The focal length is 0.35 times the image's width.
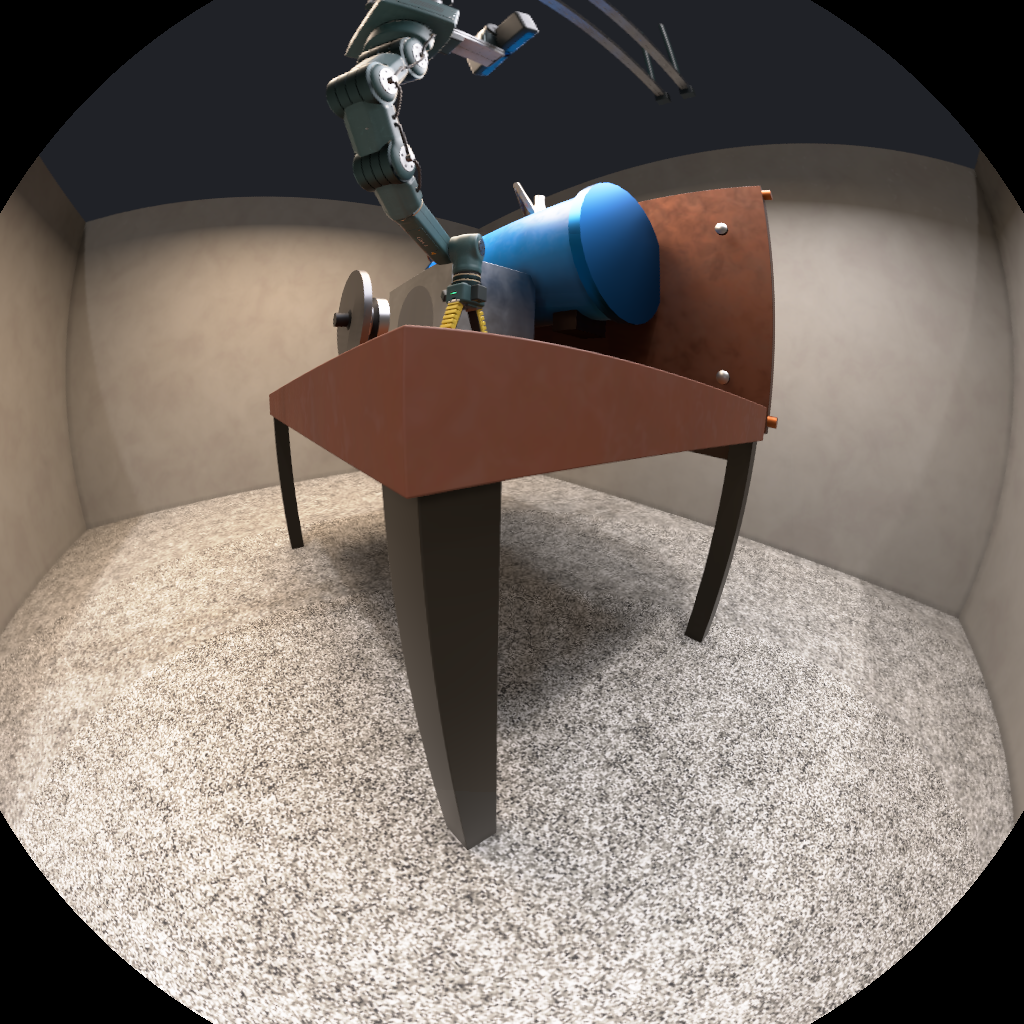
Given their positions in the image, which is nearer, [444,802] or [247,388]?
[444,802]

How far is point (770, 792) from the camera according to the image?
1.571 ft

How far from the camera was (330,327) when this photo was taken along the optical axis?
2.597m

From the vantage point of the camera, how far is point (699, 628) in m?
1.036

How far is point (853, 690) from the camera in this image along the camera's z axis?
26.79 inches

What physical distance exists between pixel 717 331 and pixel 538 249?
0.606 m

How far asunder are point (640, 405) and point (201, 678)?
4.237ft

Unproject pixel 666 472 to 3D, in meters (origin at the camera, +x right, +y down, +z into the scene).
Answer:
(1.060, -0.271, 2.287)

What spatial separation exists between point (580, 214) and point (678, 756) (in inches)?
53.82

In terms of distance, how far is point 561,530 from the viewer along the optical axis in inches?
77.78

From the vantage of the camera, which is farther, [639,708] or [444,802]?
[639,708]

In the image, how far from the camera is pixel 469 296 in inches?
26.12

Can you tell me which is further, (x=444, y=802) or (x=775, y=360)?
(x=775, y=360)

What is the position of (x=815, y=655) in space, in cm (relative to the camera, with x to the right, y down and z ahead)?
(109.0, 51.6, 88.2)

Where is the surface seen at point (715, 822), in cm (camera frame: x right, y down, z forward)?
(42.1, 64.3, 45.2)

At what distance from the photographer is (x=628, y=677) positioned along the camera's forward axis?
91.7 cm

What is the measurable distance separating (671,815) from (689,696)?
384mm

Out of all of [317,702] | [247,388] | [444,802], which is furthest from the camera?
[247,388]

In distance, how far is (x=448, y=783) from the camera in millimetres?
356

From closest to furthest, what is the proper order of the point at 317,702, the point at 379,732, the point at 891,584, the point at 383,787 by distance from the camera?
1. the point at 383,787
2. the point at 379,732
3. the point at 317,702
4. the point at 891,584

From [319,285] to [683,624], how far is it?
3.556 m

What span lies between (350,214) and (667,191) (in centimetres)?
272.4

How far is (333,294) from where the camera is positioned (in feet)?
8.198
